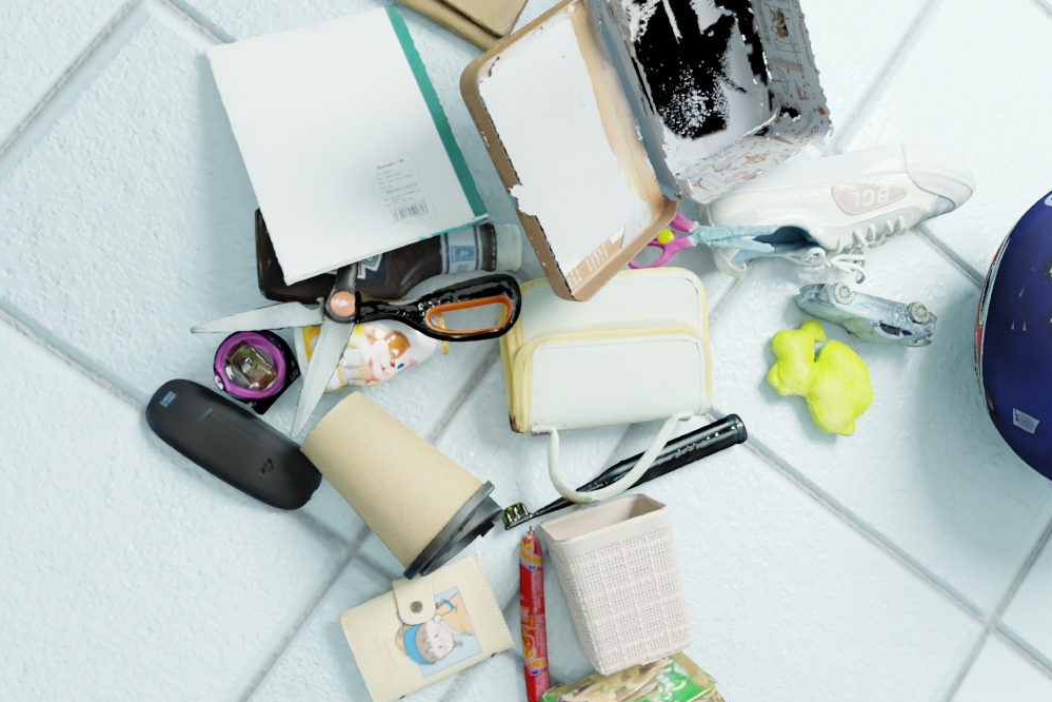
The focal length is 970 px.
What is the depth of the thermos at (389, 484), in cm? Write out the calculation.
Edge pixels: (334, 396), (462, 550)
True size parallel to the image plane ≈ 14.8 cm
Apparent size = sqrt((462 - 334)^2 + (550 - 396)^2) = 200 px
Depth = focal length * true size / apparent size = 970 * 14.8 / 200 = 71.8 cm
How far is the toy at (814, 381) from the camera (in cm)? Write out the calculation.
Edge pixels: (773, 335), (864, 412)
True size parallel to the image plane ≈ 10.1 cm
Apparent size = sqrt((864 - 773)^2 + (412 - 335)^2) = 119 px
Depth = focal length * true size / apparent size = 970 * 10.1 / 119 = 82.3 cm
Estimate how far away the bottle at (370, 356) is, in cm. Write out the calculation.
Edge pixels: (297, 360), (448, 349)
True size parallel to the image plane ≈ 11.3 cm
Apparent size = sqrt((448 - 297)^2 + (360 - 349)^2) = 151 px
Depth = focal length * true size / apparent size = 970 * 11.3 / 151 = 72.6 cm
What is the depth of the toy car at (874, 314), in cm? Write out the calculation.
Edge pixels: (795, 296), (935, 331)
True size parallel to the image plane ≈ 12.2 cm
Apparent size = sqrt((935 - 795)^2 + (331 - 296)^2) = 144 px
Depth = focal length * true size / apparent size = 970 * 12.2 / 144 = 82.2 cm
